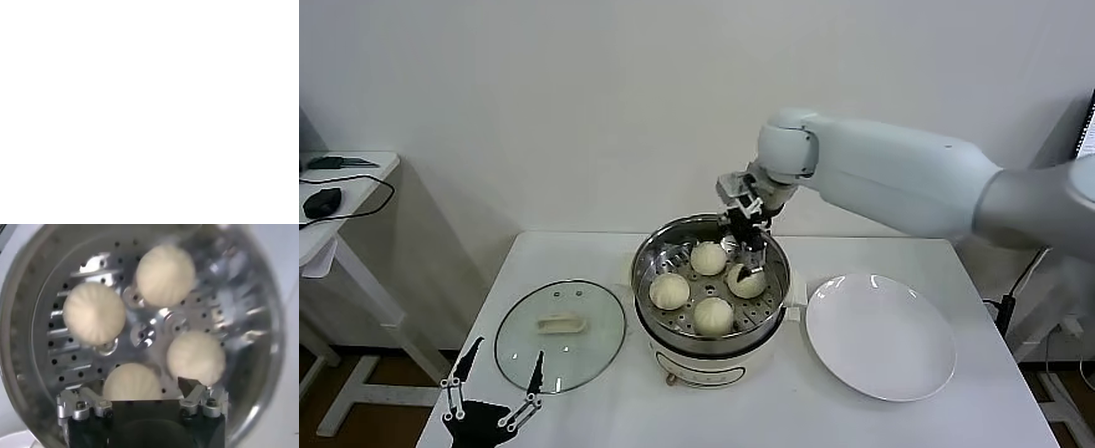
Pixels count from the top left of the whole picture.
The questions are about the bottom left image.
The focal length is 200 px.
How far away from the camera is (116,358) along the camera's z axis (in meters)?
0.262

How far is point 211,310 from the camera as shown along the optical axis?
0.290 metres

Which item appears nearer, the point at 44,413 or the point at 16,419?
the point at 44,413

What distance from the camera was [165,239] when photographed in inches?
10.86

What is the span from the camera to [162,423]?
5.21 inches

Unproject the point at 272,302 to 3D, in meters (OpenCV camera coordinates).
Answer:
(0.138, -0.037, 0.236)

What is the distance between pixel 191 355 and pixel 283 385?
0.365m

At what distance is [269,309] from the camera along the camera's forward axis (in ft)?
0.782

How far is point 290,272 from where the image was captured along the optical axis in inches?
20.20

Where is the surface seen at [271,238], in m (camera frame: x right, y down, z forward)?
(0.292, -0.235, 0.504)

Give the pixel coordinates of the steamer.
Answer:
(18, 333)

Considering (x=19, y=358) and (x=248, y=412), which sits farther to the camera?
(x=248, y=412)

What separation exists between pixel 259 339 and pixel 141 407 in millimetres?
174

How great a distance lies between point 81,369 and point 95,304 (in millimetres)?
88

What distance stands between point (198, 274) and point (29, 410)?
0.261 metres

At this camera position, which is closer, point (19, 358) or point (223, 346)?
point (19, 358)

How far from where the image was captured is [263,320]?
0.805 ft

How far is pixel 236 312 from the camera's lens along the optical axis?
0.280 m
